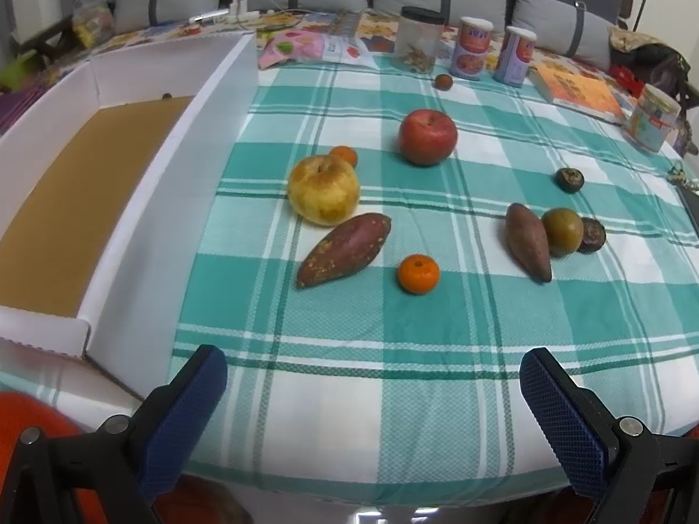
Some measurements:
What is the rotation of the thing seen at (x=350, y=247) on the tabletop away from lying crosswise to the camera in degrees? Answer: 33
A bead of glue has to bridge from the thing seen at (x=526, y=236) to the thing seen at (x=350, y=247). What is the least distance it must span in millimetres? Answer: 119
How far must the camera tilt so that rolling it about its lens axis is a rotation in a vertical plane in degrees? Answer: 52
